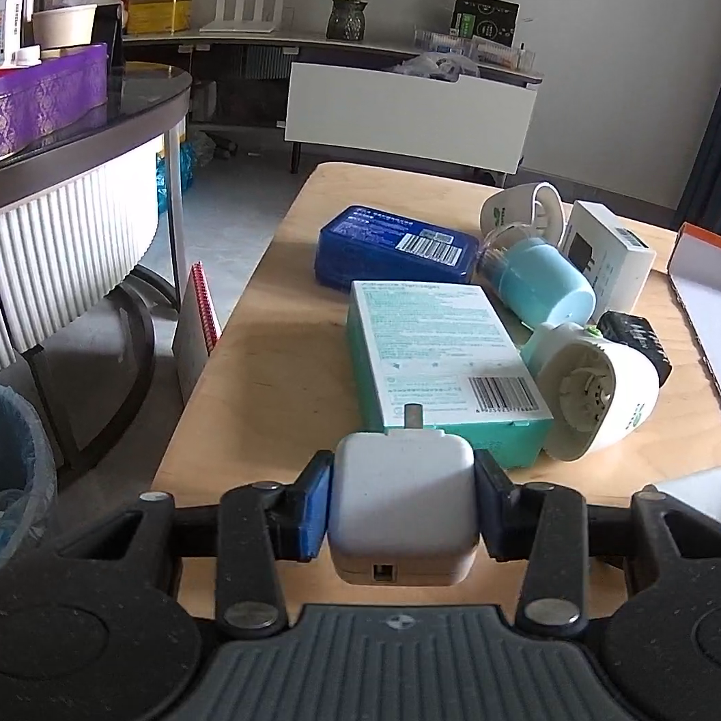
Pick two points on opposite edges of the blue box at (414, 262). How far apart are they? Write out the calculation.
True span ≈ 8.8 cm
Edge pixels: (319, 239), (470, 277)
Span in pixels = √((470 - 319)² + (277 - 239)²) = 156 px
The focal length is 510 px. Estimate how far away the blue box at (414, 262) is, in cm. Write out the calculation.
Distance from the camera = focal length · true span / span in pixels = 510 · 8.8 / 156 = 28.8 cm
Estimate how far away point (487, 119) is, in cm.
113.8
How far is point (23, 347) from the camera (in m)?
0.40
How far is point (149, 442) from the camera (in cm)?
63.1
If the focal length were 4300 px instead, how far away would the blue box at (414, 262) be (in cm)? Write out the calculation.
Distance from the camera = focal length · true span / span in pixels = 4300 · 8.8 / 156 = 242.6 cm
